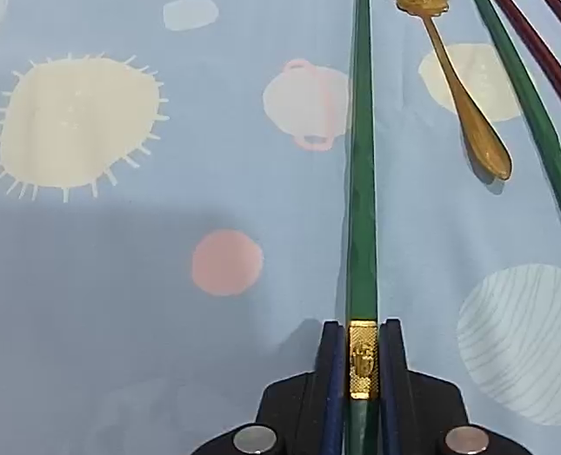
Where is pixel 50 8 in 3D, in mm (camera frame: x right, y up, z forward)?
(-108, 96, 213)

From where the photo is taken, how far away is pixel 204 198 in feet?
0.51

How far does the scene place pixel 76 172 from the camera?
0.16 meters

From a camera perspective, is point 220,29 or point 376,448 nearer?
point 376,448

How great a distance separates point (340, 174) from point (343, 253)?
0.03m

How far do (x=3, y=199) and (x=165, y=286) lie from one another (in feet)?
0.21

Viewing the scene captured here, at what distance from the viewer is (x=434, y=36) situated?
0.20 m

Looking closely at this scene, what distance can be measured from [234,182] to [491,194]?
7.8cm

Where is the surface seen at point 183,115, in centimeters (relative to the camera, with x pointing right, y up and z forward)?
(-3.3, 3.7, 17.4)

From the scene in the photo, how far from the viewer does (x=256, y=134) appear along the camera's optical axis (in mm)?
169

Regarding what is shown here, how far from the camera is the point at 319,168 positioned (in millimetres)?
161

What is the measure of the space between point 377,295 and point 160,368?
0.06 m

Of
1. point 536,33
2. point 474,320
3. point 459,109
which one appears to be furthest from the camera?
point 536,33

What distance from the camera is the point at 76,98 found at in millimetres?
179

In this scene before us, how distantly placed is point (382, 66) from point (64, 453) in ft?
0.53

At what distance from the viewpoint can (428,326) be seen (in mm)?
132

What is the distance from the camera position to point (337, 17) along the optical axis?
0.20 m

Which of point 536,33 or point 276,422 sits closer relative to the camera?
point 276,422

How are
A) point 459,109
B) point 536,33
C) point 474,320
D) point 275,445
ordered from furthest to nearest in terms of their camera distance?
1. point 536,33
2. point 459,109
3. point 474,320
4. point 275,445

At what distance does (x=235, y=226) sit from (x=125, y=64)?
85mm

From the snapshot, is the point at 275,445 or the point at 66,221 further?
the point at 66,221

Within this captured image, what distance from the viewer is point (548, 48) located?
0.645 ft

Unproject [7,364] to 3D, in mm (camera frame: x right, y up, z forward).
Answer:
(-74, -37, 126)
